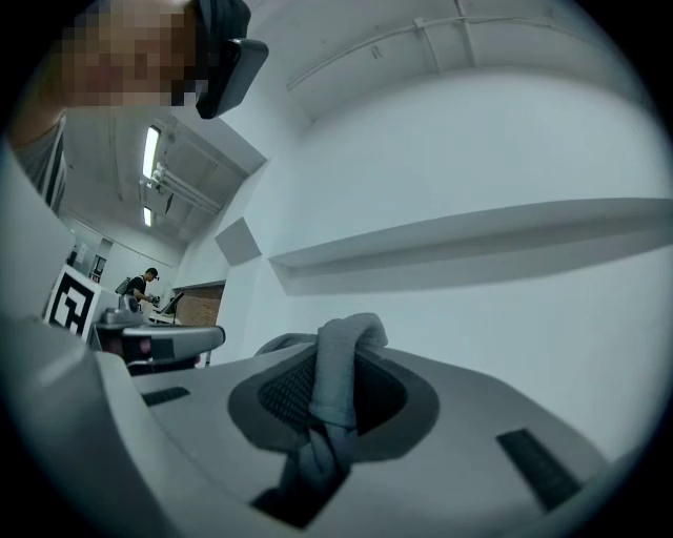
For the log: distance between the grey garment @ (x=339, y=384) and the spot at (x=272, y=268), in centimetres? Leave out the unit. Answer: 71.4
I'm trying to tell which is farther from the camera, the spot at (x=342, y=219) or the grey garment @ (x=339, y=384). Answer: spot at (x=342, y=219)
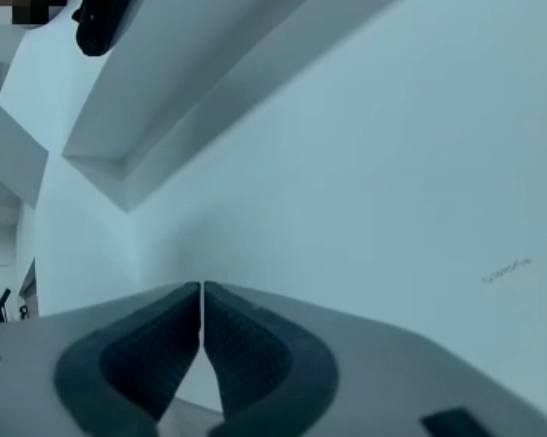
For the log: distance between the spot at (x=380, y=218) and the spot at (x=183, y=300), in centimetres? Leave out the unit. Answer: 18.5
I'm trying to tell which is farther from the camera, the spot at (x=183, y=300) or the spot at (x=380, y=218). Answer: spot at (x=380, y=218)
